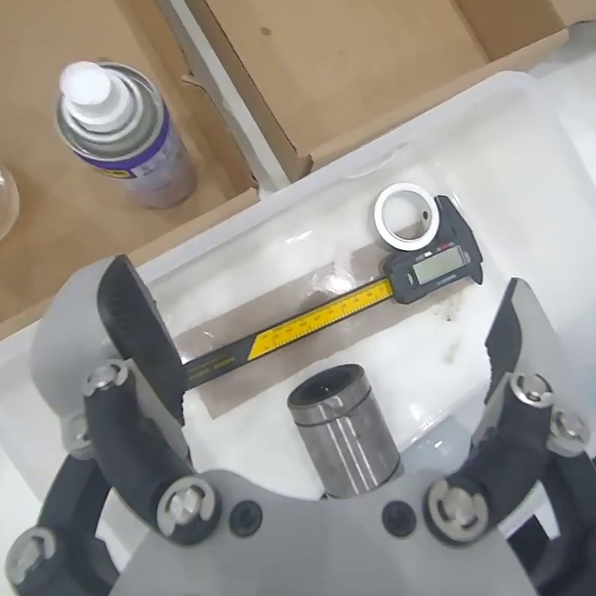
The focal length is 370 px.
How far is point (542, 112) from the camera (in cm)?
19.1
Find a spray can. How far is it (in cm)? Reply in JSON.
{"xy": [110, 117], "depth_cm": 13.5}
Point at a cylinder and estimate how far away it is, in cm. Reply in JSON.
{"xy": [341, 424], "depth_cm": 18.6}
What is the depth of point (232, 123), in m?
0.25
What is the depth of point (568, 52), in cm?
32.0
